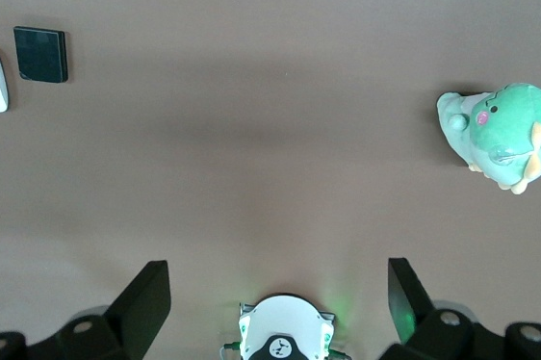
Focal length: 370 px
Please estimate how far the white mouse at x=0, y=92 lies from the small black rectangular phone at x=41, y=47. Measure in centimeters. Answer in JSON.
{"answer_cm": 11.8}
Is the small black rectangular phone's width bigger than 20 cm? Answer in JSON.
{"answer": false}
